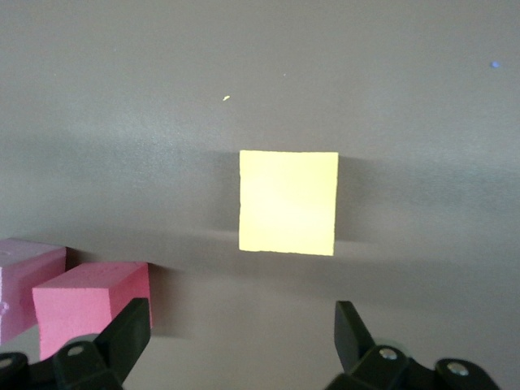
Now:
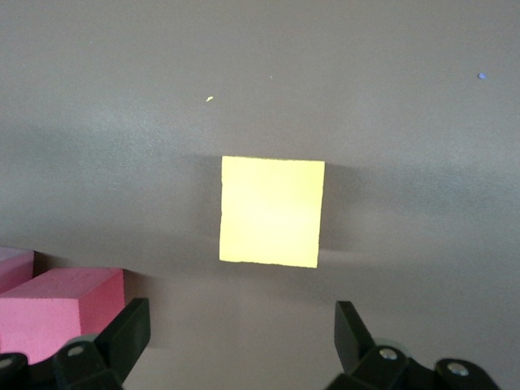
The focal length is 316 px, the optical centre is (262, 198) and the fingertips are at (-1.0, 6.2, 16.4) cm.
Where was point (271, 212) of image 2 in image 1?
[288, 203]
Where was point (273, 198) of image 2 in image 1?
[289, 189]
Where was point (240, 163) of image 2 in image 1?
[258, 157]
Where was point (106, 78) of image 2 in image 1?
[128, 82]
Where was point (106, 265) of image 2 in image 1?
[133, 259]
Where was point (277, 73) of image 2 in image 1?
[290, 71]
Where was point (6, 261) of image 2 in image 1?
[41, 256]
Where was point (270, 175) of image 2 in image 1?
[286, 168]
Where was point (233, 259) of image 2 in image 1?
[253, 249]
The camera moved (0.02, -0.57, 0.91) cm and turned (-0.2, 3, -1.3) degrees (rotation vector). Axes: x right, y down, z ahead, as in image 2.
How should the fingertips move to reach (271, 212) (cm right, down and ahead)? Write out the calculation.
In image 1: (288, 203)
Lens distortion: small
Corrected for the turn = (288, 203) rotated by (0.2, -3, 1.3) degrees = (271, 202)
Disparity in y = 202 - 212 = -10 px
Pixels from centre = 202 - 198 = 4 px
Depth = (focal length * move down - pixels from centre * move ahead) / disparity = (316 * (-0.57) - 4 * 0.91) / (-10) = (-180.12 - 3.64) / (-10) = -183.76 / (-10) = 18.4 cm
Right of the camera = (x - centre x) * depth / focal length = (271 - 262) * 18.4 / 316 = 0.5 cm
Down from the camera = (y - centre y) * depth / focal length = (212 - 198) * 18.4 / 316 = 0.8 cm
Offset = (right, down, depth) - fingertips = (0.5, 0.8, 18.4) - (-1.0, 6.2, 16.4) = (1.5, -5.4, 2.0) cm
Between the fingers? no
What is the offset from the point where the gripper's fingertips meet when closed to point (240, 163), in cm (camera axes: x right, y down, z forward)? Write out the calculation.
In image 1: (258, 157)
Lens distortion: small
Corrected for the turn = (258, 157) rotated by (0.2, -3, 1.3) degrees = (242, 156)
Disparity in y = 156 - 163 = -7 px, too small to triangulate
Depth by eye ~ 18.4 cm
Right of the camera = (x - centre x) * depth / focal length = (240 - 262) * 18.4 / 316 = -1.3 cm
Down from the camera = (y - centre y) * depth / focal length = (163 - 198) * 18.4 / 316 = -2.0 cm
Offset = (right, down, depth) - fingertips = (-1.3, -2.0, 18.4) - (-1.0, 6.2, 16.4) = (-0.3, -8.2, 2.0) cm
Between the fingers? no
